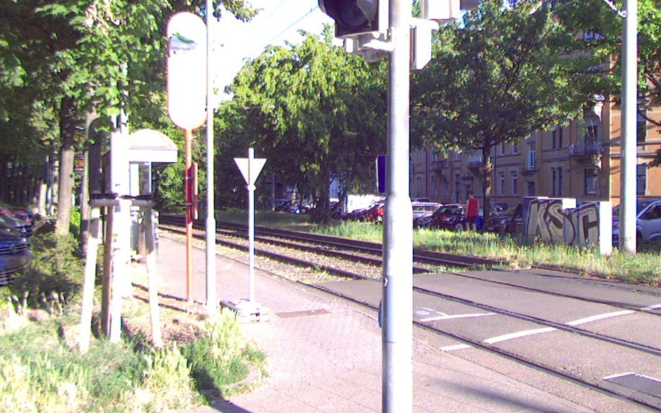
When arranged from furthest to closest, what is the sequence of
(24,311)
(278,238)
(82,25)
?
(278,238)
(24,311)
(82,25)

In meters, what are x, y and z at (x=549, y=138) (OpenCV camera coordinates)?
(17.82, -5.35, 52.17)

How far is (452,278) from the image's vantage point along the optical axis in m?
11.8

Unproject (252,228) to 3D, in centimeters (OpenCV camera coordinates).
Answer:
(-93, 26, 799)

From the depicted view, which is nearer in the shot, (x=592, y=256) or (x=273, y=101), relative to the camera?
(x=592, y=256)

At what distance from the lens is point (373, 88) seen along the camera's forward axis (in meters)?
31.6

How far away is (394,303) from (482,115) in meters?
20.1

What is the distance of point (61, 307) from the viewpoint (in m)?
7.17

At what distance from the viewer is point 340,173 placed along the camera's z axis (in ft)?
108

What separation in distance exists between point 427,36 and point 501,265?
1156 cm

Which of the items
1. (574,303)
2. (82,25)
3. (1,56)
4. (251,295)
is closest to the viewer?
(82,25)

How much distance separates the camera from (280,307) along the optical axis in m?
8.49

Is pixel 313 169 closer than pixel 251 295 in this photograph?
No

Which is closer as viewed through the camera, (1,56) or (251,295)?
(251,295)

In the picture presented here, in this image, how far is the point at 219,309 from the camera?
8.39 m

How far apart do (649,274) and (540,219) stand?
5.60 meters

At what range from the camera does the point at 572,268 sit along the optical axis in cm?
1299

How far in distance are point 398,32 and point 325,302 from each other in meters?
5.76

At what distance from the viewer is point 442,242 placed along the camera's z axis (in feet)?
59.8

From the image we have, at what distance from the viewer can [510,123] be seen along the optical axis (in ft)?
92.7

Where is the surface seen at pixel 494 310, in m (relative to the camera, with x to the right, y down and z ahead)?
(2.20, 1.33, 8.61)

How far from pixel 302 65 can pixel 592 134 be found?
28.8 m

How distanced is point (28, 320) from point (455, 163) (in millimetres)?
64299
